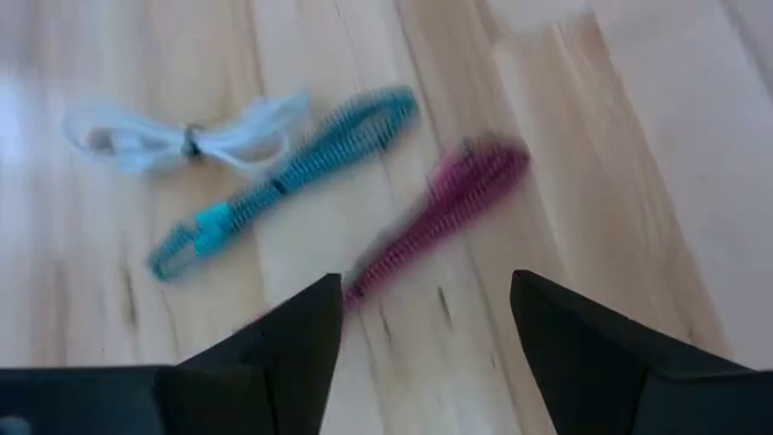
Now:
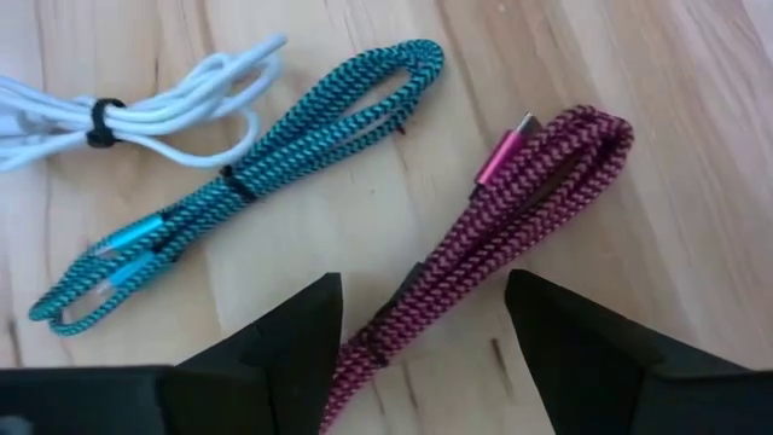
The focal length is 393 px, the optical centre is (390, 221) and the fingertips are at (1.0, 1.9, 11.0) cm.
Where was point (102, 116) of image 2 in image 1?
[191, 136]
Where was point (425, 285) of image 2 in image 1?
[392, 248]
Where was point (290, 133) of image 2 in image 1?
[310, 149]
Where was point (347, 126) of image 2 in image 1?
[348, 145]
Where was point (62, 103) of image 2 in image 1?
[166, 127]
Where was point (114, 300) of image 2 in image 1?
[194, 258]
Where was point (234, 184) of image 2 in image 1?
[274, 181]
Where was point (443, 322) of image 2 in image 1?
[405, 273]
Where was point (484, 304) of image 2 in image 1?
[431, 262]
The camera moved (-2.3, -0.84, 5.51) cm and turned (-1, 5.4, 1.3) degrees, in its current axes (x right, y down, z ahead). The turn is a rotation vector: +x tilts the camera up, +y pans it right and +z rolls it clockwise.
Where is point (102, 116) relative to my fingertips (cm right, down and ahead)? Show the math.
In image 1: (191, 136)
Lens distortion: small
Corrected for the turn = (191, 136) rotated by (1, -5.4, -1.3) degrees = (139, 129)
Parallax in x = 139 - 102 = 37 px
Pixels from centre = 139 - 390 = -251 px
Depth = (focal length * move right - pixels from centre * move ahead) / parallax = (393 * (-2.3) - (-251) * 5.51) / 37 = (-903.9 - (-1383.01)) / 37 = 479.11 / 37 = 12.9 cm
Right of the camera: about -9.6 cm
Down from the camera: about -3.5 cm
From the fingertips = (right, down, depth) - fingertips = (-9.6, -3.5, 12.9) - (1.0, 1.9, 11.0) = (-10.6, -5.4, 1.9) cm
Between the fingers? no
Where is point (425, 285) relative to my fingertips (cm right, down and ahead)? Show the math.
In image 1: (392, 248)
Lens distortion: small
Corrected for the turn = (392, 248) rotated by (1, -5.4, -1.3) degrees = (355, 242)
Parallax in x = 355 - 425 = -70 px
Pixels from centre = 355 - 390 = -35 px
Depth = (focal length * move right - pixels from centre * move ahead) / parallax = (393 * (-2.3) - (-35) * 5.51) / (-70) = (-903.9 - (-192.85)) / (-70) = -711.05 / (-70) = 10.2 cm
Right of the camera = (x - centre x) * depth / focal length = (425 - 390) * 10.2 / 393 = 0.9 cm
Down from the camera = (y - centre y) * depth / focal length = (285 - 221) * 10.2 / 393 = 1.7 cm
From the fingertips = (right, down, depth) - fingertips = (0.9, 1.7, 10.2) - (1.0, 1.9, 11.0) = (-0.1, -0.2, -0.8) cm
Between the fingers? yes
